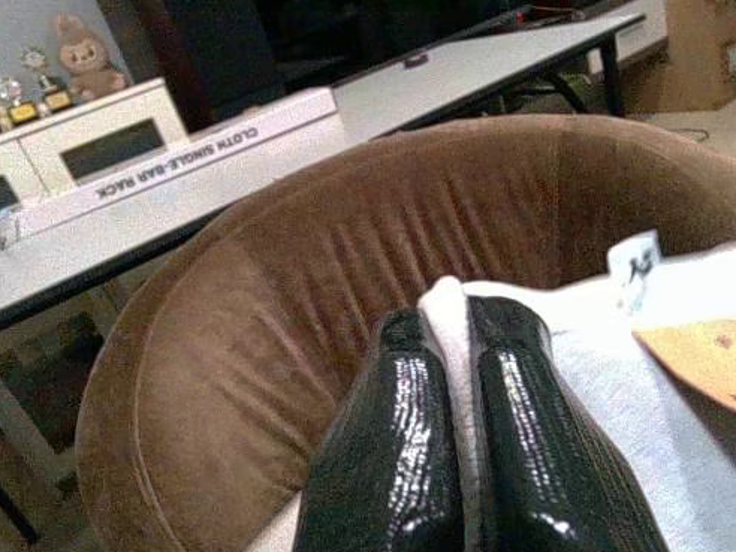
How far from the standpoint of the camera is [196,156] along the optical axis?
1256 millimetres

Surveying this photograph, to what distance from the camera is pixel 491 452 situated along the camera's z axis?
6.8cm

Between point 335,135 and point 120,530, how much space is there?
2.385 feet

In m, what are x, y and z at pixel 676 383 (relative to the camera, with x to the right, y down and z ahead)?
(0.059, 0.021, 0.114)

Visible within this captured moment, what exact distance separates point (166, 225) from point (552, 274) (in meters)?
0.56

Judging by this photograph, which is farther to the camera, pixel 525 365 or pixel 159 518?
pixel 159 518

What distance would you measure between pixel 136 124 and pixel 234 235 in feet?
2.74

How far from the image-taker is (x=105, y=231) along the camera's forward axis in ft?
3.35

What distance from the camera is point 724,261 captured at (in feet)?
0.52

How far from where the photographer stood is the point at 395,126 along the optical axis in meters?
1.03

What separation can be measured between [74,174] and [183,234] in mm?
754

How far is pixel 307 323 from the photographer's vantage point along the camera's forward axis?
0.82 meters

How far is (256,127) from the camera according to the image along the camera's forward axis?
1287mm

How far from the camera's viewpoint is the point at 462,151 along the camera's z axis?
2.785 feet

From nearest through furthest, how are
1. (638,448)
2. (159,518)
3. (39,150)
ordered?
(638,448), (159,518), (39,150)

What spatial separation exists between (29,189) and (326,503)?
62.98 inches

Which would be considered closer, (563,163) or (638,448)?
(638,448)

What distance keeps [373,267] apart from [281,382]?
19.3 cm

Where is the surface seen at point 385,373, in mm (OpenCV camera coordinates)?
(2, 12, 74)

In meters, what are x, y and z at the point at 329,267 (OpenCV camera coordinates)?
(-0.051, -0.012, 0.833)

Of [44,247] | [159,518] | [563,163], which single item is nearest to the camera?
[159,518]

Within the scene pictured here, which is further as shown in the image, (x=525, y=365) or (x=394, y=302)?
(x=394, y=302)

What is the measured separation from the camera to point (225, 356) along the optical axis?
2.481 feet
